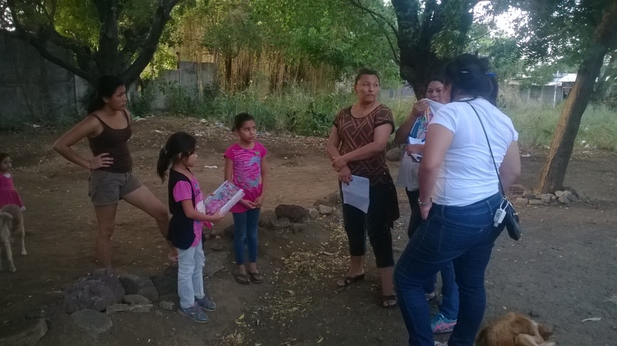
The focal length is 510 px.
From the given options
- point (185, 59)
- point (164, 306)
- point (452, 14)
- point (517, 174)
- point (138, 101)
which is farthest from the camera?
point (185, 59)

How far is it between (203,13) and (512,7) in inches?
477

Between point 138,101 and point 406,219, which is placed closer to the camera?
point 406,219

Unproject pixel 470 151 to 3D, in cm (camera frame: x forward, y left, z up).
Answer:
(279, -89, 12)

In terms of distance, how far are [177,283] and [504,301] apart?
269 centimetres

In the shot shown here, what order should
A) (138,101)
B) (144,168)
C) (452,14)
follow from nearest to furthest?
(452,14), (144,168), (138,101)

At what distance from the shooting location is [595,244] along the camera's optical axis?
5633 millimetres

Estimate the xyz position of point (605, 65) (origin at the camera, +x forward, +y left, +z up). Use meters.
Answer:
(16.36, -9.57, 3.48)

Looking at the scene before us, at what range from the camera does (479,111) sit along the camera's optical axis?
2.83m

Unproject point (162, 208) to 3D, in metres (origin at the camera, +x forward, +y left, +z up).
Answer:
(4.47, 1.28, -0.31)

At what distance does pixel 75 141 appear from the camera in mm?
4047

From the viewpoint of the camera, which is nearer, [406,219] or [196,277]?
[196,277]

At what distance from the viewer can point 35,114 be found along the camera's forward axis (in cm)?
1302

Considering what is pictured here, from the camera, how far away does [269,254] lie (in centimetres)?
518

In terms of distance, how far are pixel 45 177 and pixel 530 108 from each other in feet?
51.4

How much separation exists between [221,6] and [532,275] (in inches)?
561

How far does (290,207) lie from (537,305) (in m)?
2.84

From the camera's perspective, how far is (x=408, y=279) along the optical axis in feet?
9.74

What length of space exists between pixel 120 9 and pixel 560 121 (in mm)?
6240

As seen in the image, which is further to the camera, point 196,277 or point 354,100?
point 354,100

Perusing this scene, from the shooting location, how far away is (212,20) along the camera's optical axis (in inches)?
680

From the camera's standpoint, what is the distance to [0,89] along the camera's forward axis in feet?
40.8

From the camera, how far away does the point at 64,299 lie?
368cm
